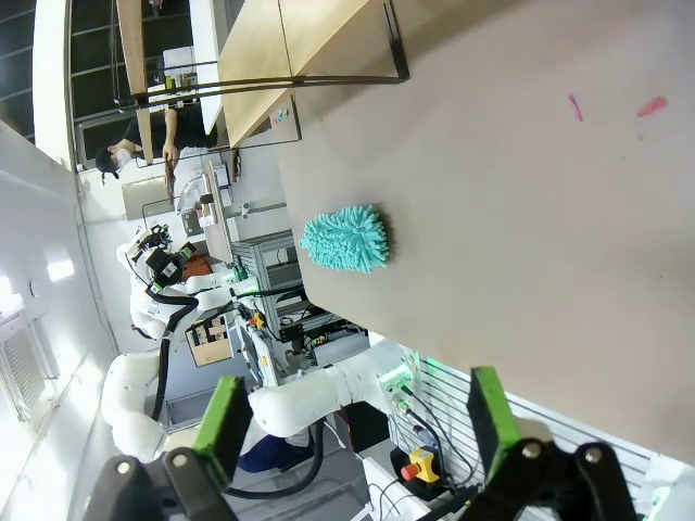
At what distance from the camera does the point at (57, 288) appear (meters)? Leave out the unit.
3.493
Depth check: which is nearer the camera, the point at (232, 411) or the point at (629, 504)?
point at (629, 504)
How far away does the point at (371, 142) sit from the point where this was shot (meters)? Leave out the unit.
0.597
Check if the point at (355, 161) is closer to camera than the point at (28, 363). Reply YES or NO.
YES
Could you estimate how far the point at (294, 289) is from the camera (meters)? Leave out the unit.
2.397
